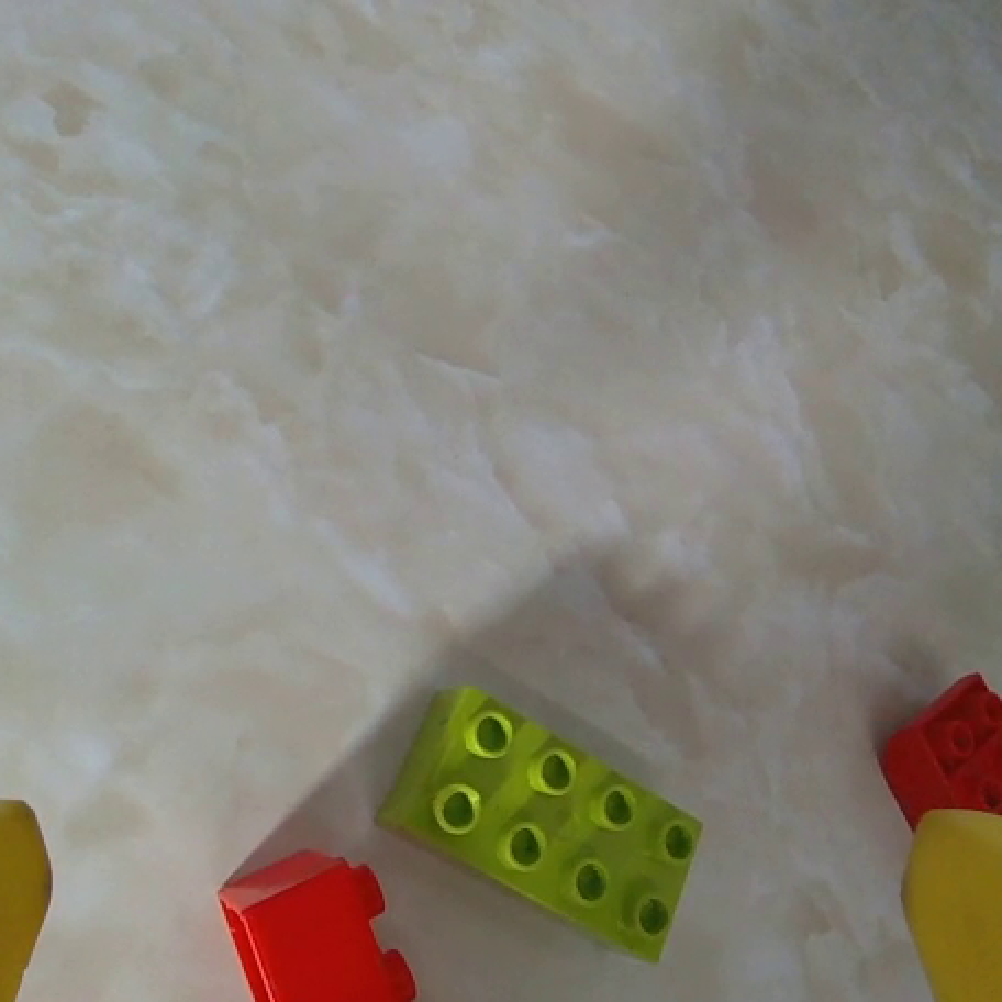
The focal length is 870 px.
### Does the lime green brick at column 495, row 792 measure narrower than 7 cm? Return a boolean.
true

### From the viewpoint of the camera, is the lime green brick at column 495, row 792 to the right or left of the red lego at column 954, row 759?
left

